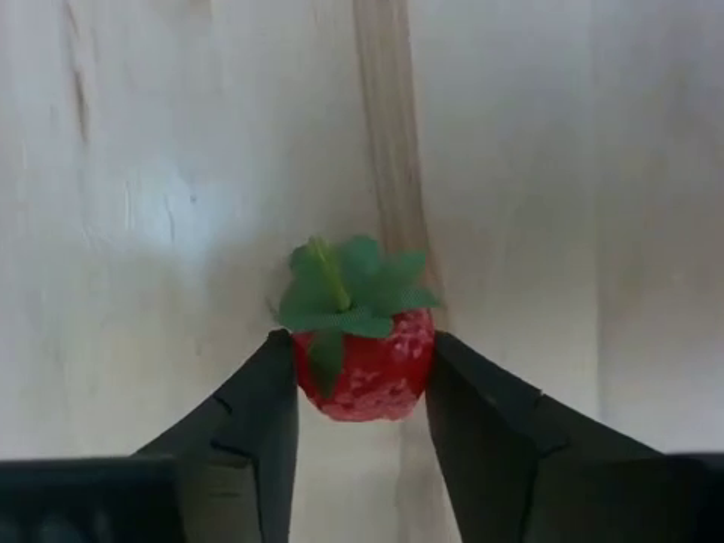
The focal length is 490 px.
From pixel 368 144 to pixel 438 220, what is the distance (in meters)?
0.03

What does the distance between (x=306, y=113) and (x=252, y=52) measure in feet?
0.06

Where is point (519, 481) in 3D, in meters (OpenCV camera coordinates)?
(0.021, 0.028, 0.068)

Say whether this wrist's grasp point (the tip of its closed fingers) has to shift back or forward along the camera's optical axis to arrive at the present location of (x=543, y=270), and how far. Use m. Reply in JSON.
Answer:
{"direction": "forward", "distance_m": 0.021}

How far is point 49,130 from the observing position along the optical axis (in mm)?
106

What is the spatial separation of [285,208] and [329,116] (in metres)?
0.02

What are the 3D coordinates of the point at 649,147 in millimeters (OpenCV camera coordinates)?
(73, -32, 130)

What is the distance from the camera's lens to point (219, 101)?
0.365 feet

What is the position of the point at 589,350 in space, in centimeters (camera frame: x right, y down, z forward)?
(6.1, 2.1, 13.7)

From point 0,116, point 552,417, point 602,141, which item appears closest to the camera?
point 552,417

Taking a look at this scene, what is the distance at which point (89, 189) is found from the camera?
0.11 meters

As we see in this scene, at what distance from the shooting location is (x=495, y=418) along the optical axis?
7.3cm

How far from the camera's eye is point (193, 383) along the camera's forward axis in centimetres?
12.1

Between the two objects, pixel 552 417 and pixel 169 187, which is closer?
pixel 552 417

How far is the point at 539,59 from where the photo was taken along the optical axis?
4.79 inches

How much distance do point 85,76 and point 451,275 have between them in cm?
9.9

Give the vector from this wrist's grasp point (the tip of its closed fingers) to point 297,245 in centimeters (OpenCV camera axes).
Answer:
(-1.8, -2.5, 1.0)

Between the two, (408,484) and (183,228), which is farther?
(408,484)

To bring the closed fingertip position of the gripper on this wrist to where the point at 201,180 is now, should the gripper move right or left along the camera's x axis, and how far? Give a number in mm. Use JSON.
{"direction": "left", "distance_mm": 40}

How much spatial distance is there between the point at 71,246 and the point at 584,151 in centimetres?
12.8

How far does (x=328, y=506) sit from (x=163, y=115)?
108 millimetres

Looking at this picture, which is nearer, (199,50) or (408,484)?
(199,50)

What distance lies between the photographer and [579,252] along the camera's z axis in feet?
0.43

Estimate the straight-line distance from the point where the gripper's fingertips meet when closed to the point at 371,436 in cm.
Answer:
3.3

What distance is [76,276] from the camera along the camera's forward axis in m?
0.11

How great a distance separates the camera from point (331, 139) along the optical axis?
0.383ft

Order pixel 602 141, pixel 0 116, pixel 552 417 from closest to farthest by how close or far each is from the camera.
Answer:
pixel 552 417
pixel 0 116
pixel 602 141
